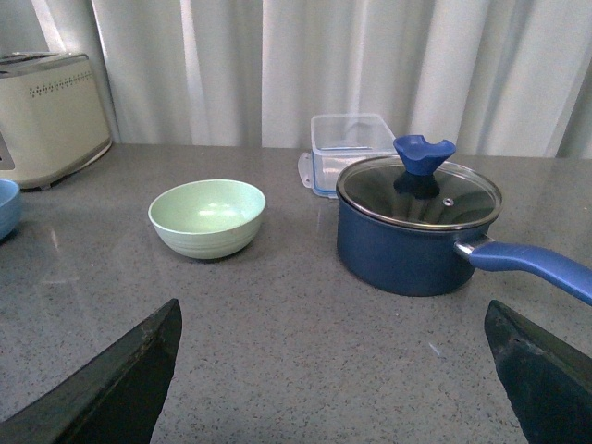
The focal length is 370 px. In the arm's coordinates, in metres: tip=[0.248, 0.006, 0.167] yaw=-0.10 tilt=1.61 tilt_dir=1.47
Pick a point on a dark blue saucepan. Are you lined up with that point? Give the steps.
Dark blue saucepan: pixel (430, 242)
Going straight down, the gripper lands: below the picture
Error right in the picture ≈ 0.112 m
Error up in the picture ≈ 0.217 m
Picture right, in the arm's axes = (cos(yaw), sin(yaw)) = (cos(-0.10), sin(-0.10)) = (0.995, -0.100)
Picture up, in the arm's axes = (-sin(yaw), cos(yaw)) = (0.100, 0.995)
Move = error right · picture right + error up · picture up = 0.112 · (0.995, -0.100) + 0.217 · (0.100, 0.995) = (0.133, 0.205) m
Target = tip + move = (0.248, 0.006) + (0.133, 0.205) = (0.381, 0.211) m
Distance to move = √(0.133² + 0.205²) = 0.244 m
Lined up (within 0.02 m)? 0.244 ≥ 0.02, so no
